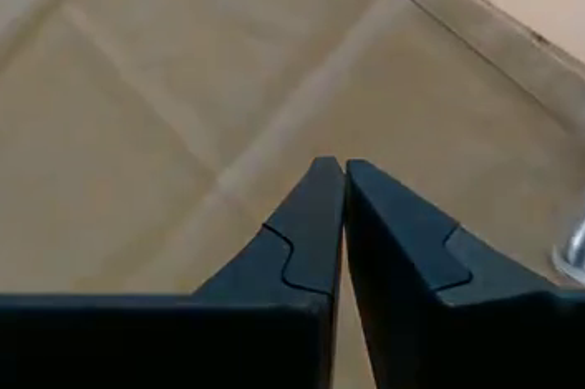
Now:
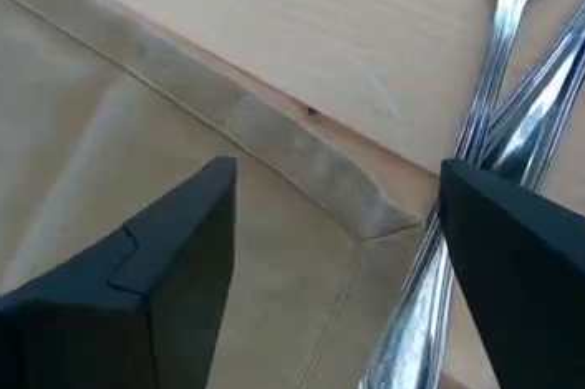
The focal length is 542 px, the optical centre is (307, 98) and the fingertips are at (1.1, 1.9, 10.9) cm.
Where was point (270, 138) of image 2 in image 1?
[506, 50]
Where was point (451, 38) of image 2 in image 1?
out of view
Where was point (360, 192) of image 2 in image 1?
[575, 97]
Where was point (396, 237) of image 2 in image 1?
out of view
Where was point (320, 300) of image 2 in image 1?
[531, 172]
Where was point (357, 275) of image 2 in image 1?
[565, 158]
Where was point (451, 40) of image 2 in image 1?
out of view
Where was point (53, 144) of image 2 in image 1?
[327, 33]
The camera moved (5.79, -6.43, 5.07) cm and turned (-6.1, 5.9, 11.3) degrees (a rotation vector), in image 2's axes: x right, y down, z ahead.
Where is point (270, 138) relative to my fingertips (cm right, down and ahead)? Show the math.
Same point in image 1: (506, 50)
Lens distortion: small
Corrected for the turn = (506, 50) rotated by (6.1, -5.9, -11.3) degrees = (430, -39)
Parallax in y = -39 - 138 = -177 px
Pixels from centre = -39 - 98 = -137 px
Depth = (focal length * move down - pixels from centre * move ahead) / parallax = (542 * (-6.43) - (-137) * 5.07) / (-177) = (-3485.06 - (-694.59)) / (-177) = -2790.47 / (-177) = 15.8 cm
Right of the camera = (x - centre x) * depth / focal length = (270 - 307) * 15.8 / 542 = -1.1 cm
Down from the camera = (y - centre y) * depth / focal length = (138 - 98) * 15.8 / 542 = 1.2 cm
From the fingertips = (right, down, depth) - fingertips = (-1.1, 1.2, 15.8) - (1.1, 1.9, 10.9) = (-2.2, -0.7, 4.9) cm
If I closed now, would that point be between the fingertips? no
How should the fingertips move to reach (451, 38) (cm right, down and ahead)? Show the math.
Same point in image 1: out of view, so can't triangulate
Depth ≈ 15.3 cm
Right of the camera = (x - centre x) * depth / focal length = (451 - 307) * 15.3 / 542 = 4.1 cm
Down from the camera = (y - centre y) * depth / focal length = (38 - 98) * 15.3 / 542 = -1.7 cm
From the fingertips = (right, down, depth) - fingertips = (4.1, -1.7, 15.3) - (1.1, 1.9, 10.9) = (3.0, -3.6, 4.4) cm
If I closed now, would that point be between the fingertips? no
